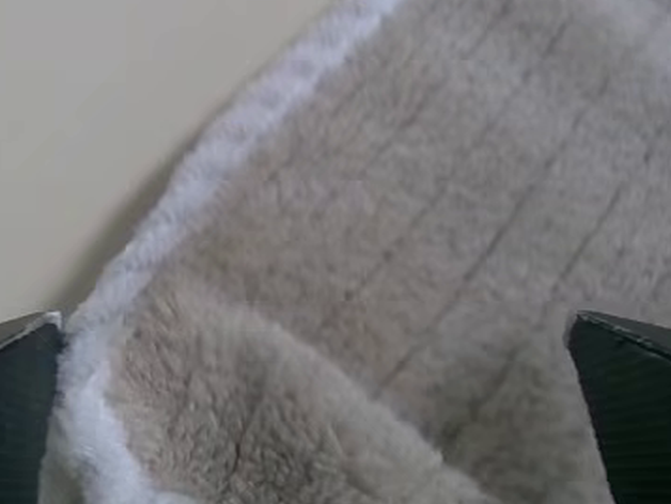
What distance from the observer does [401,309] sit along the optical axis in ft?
0.370

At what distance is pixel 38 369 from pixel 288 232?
0.047 metres

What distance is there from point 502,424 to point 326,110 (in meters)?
0.060

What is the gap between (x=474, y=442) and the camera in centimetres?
10.0

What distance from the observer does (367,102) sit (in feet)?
0.431

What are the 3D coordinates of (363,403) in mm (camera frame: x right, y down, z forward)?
(3, 20, 96)

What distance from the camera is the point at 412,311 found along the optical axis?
11.3 centimetres

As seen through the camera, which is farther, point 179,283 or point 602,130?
point 602,130

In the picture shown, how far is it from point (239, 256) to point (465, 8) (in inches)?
2.85

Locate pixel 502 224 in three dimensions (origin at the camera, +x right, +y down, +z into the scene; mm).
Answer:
(27, -4, 124)

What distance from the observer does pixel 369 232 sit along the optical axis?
0.118m

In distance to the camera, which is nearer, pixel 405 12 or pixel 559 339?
pixel 559 339

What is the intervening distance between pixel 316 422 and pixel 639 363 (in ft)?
0.122

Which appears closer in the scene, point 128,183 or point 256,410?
point 256,410

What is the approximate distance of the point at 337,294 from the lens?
0.368 feet

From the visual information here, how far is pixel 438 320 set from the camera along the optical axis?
113 millimetres

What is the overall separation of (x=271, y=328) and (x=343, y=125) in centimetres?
4.3

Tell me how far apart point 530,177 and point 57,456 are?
8.8cm

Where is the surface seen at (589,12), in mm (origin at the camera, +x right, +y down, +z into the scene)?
(49, -47, 153)

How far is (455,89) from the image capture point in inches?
5.37

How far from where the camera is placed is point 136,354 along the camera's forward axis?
0.097 meters
